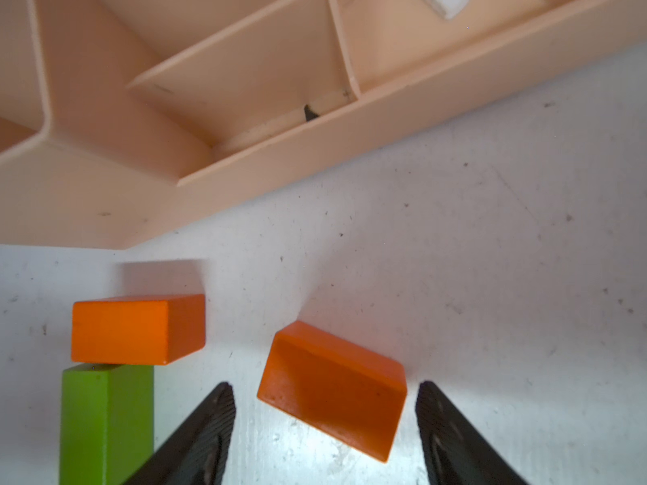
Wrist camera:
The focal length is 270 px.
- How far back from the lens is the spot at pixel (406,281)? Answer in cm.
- 14.0 centimeters.
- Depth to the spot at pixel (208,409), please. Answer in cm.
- 8.0 centimeters.
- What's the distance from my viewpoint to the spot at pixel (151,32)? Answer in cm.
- 11.6 centimeters.
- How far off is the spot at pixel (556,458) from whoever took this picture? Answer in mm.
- 119 millimeters.
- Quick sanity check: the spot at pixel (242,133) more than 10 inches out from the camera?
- Nope.
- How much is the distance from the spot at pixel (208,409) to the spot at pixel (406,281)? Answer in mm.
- 101 millimeters.
